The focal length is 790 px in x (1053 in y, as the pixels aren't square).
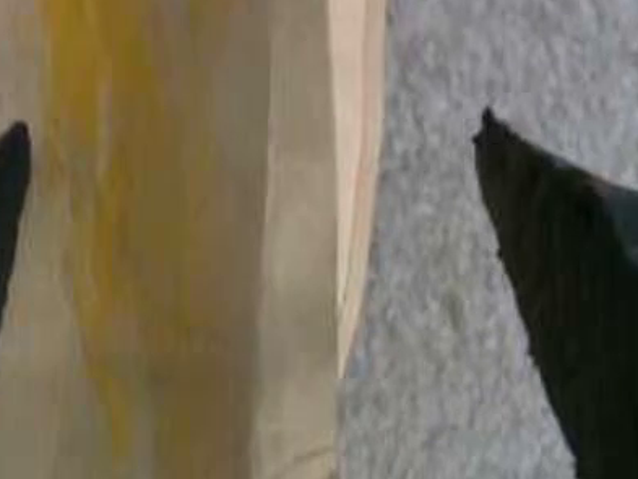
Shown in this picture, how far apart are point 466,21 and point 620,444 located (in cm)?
15.5

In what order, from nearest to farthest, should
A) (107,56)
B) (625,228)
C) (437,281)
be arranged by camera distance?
1. (625,228)
2. (107,56)
3. (437,281)

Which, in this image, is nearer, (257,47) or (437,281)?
(257,47)

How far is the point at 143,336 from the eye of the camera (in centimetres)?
12.2

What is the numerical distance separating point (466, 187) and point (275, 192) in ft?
0.41

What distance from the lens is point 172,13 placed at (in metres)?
0.12

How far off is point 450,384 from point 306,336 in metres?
0.11

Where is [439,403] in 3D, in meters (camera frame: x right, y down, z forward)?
(0.030, 0.031, 0.212)

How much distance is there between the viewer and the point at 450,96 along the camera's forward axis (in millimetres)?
231

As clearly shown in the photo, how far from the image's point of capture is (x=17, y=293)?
0.12 metres

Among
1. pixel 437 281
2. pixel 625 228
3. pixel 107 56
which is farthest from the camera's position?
pixel 437 281

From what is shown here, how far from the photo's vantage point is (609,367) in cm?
10.1

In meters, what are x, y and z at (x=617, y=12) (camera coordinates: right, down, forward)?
(0.094, -0.055, 0.267)

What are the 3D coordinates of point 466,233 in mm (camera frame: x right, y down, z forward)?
(39, -2, 225)

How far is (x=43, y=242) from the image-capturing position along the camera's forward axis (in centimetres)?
12.6

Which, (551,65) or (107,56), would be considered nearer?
(107,56)

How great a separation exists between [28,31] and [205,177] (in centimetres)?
3.8

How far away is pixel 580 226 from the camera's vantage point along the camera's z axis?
0.11 m

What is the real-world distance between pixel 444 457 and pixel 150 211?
11.5 cm

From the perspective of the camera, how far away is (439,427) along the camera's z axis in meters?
0.21

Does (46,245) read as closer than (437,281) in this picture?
Yes

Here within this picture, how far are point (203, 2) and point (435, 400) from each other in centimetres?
12.0

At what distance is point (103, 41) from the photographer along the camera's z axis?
0.409 ft
